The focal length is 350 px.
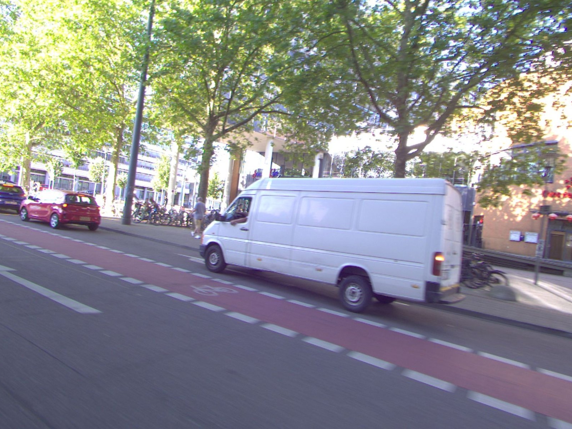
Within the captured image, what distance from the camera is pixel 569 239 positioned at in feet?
98.9

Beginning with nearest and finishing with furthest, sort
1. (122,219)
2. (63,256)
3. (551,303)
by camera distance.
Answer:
(63,256), (551,303), (122,219)

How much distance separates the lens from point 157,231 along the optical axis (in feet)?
56.0

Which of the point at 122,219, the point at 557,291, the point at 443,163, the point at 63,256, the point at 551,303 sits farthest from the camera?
the point at 122,219

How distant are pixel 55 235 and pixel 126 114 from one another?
15.2 metres

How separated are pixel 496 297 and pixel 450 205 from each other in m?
5.69

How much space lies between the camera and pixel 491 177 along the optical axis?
17554 millimetres

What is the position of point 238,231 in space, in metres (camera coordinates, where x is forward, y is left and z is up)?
(8.73, 1.15, -0.40)

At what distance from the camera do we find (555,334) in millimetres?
6909

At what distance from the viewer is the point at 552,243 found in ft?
102

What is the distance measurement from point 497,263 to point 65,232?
2203cm

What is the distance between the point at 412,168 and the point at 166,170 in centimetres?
3401

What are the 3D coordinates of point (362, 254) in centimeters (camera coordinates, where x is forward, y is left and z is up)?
(666, -146, -74)

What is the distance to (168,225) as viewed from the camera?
21163 mm

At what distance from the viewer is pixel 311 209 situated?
756cm

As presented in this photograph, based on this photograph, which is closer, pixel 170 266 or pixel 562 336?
pixel 562 336

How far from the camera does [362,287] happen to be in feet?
21.8

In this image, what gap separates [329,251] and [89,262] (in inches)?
214

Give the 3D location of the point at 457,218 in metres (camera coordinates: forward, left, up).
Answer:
(6.28, -3.14, -0.07)

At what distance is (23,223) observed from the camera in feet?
48.2

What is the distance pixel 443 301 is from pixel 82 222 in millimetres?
13915

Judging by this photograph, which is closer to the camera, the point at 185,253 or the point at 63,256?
the point at 63,256

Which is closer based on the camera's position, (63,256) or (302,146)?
(63,256)
